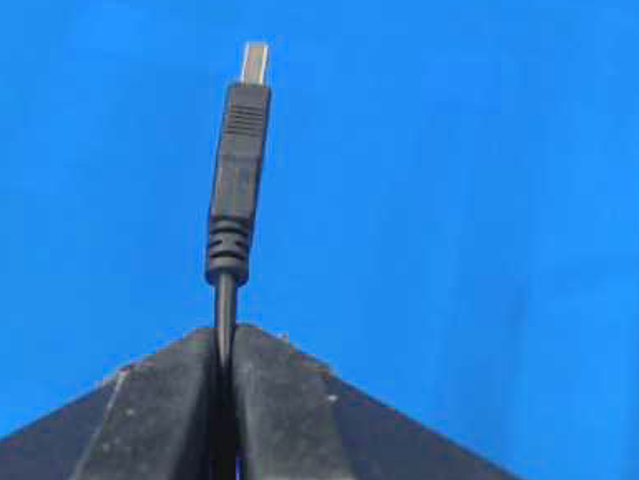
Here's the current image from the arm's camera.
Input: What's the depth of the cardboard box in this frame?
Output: No cardboard box in view, so I can't say.
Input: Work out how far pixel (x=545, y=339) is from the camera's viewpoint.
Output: About 10.0 inches
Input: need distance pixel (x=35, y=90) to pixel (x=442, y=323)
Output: About 4.8 inches
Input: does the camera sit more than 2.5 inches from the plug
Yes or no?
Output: Yes
